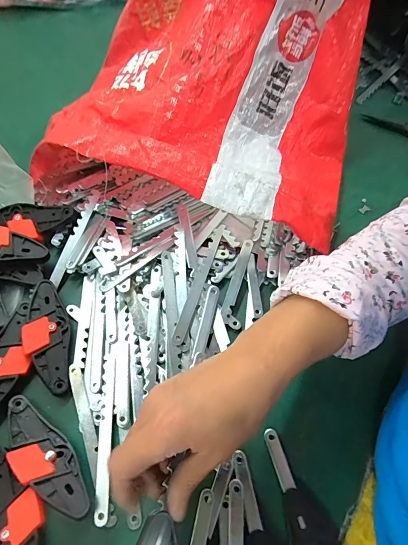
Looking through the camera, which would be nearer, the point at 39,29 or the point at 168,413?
the point at 168,413

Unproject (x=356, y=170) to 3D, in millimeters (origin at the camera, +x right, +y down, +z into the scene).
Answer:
(217, -144, 514)

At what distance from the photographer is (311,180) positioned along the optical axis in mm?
451

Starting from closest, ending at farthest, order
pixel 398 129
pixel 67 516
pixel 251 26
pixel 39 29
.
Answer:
pixel 67 516, pixel 251 26, pixel 398 129, pixel 39 29

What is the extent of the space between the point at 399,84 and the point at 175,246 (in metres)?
0.451

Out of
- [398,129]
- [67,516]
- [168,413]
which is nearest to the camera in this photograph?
[168,413]

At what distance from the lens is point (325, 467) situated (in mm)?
327

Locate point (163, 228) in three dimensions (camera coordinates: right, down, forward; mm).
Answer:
(-50, -53, 438)

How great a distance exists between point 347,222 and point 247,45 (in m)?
0.246

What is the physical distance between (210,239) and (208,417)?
0.249 meters

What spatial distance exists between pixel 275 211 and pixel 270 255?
0.184ft

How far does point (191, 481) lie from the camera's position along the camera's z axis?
24.0 cm

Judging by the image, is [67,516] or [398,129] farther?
[398,129]

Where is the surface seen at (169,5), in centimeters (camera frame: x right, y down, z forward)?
(-4.3, -32.9, 44.9)

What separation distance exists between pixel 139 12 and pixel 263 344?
45.1cm

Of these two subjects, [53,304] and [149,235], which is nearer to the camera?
[53,304]

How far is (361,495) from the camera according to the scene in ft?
1.042

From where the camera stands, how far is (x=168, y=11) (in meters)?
0.453

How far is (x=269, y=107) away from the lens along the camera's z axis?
459 millimetres

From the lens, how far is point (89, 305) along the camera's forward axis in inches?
15.90

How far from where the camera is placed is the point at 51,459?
1.038ft

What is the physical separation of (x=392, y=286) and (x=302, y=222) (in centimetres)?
14.1

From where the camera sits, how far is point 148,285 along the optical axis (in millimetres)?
410
